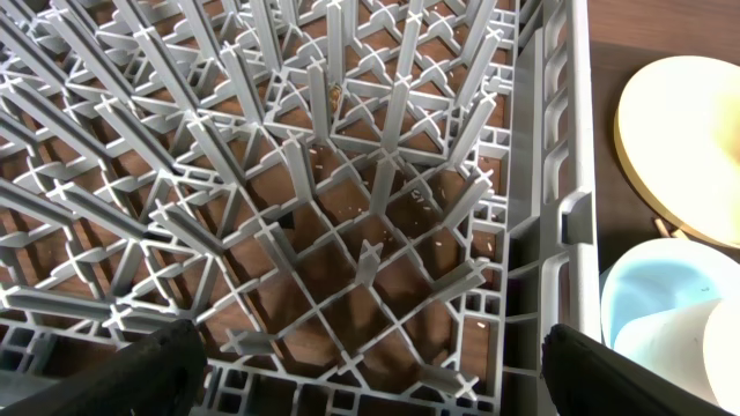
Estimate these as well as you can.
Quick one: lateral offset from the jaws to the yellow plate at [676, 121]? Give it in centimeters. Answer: Right by 27.3cm.
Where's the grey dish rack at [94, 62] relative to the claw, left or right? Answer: Left.
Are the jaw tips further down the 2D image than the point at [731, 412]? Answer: No.
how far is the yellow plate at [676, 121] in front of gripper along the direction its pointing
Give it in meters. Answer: 0.264m.
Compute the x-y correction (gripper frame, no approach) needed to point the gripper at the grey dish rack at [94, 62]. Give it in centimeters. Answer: Left by 19.1cm, up by 5.0cm.
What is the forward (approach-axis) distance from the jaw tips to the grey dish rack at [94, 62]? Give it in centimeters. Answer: 20.2cm.
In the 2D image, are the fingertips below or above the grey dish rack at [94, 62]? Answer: Below.
